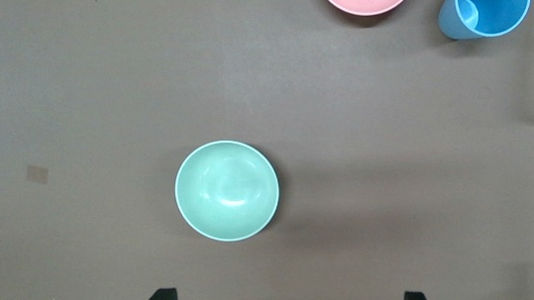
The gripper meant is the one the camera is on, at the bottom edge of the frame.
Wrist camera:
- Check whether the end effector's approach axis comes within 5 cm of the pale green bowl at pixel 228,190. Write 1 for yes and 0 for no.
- 0
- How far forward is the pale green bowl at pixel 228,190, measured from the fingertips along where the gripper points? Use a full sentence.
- The pale green bowl at pixel 228,190 lies ahead of the gripper tips, along the gripper axis, by 0.385 m.
